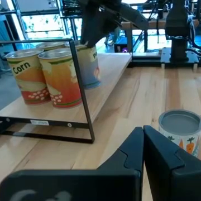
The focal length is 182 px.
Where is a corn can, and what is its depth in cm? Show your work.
Pixel: (27, 75)
Edge pixels: (24, 49), (31, 103)
Size in pixels = sqrt((31 - 24)^2 + (103 - 49)^2) = 54 px
Actual size ≈ 10.6 cm
Depth = focal length * actual size / size in pixels = 182 * 10.6 / 54 = 35.7 cm
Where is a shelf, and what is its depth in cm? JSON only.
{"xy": [106, 84], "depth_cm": 43.8}
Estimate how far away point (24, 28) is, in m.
3.704
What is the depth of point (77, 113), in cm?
33.3
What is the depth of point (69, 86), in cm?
32.9
